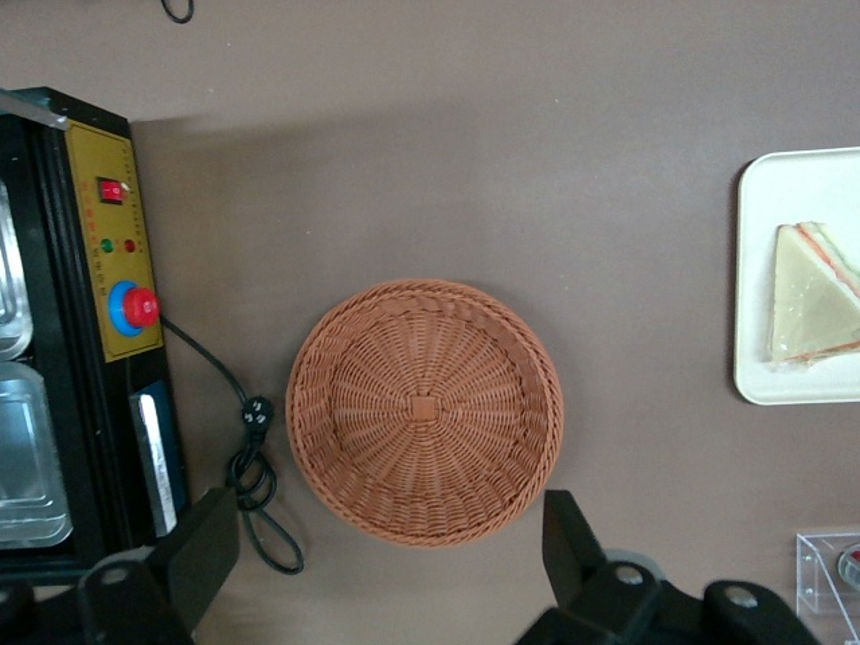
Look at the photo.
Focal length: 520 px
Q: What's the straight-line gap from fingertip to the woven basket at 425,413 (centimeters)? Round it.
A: ~42 cm.
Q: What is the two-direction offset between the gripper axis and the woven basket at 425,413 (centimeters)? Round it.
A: Right 1 cm / down 11 cm.
